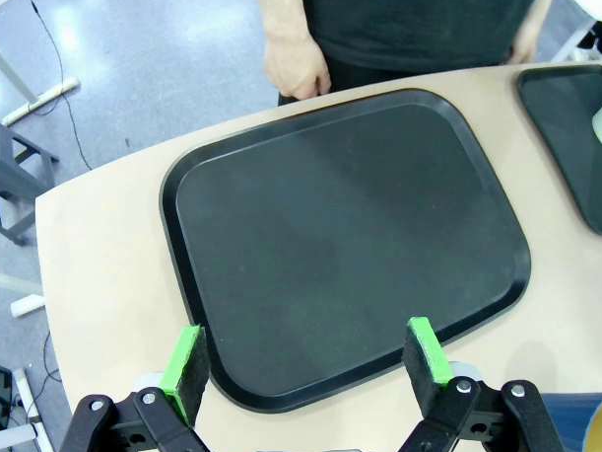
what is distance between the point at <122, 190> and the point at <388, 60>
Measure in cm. 36.1
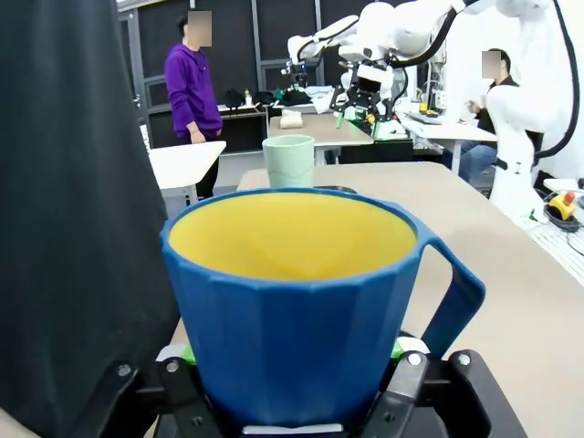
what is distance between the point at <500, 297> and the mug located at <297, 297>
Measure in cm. 42.8
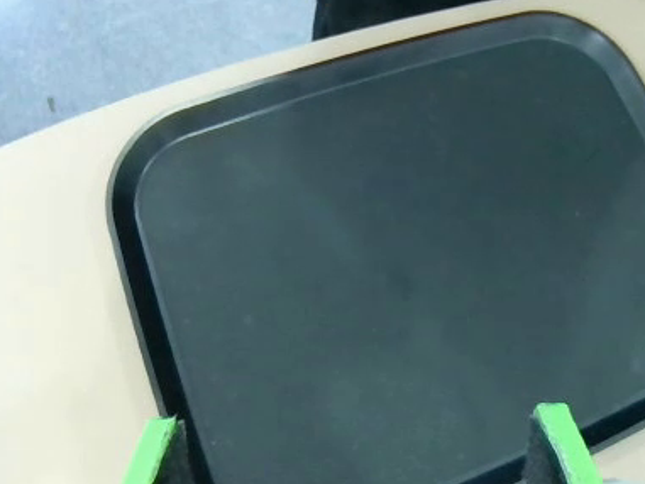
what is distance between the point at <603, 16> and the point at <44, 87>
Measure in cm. 136.1
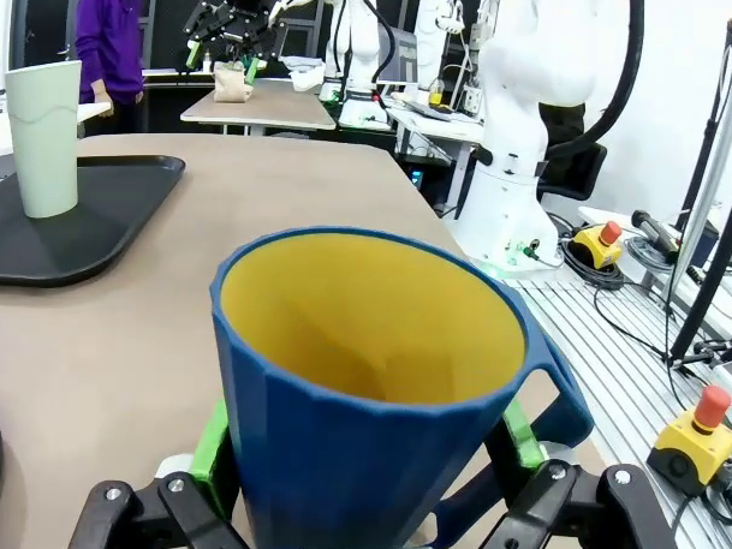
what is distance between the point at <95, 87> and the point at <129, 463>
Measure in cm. 208.2
